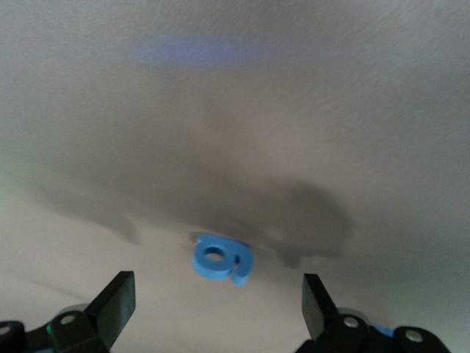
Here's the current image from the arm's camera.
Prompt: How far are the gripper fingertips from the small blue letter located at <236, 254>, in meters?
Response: 0.024

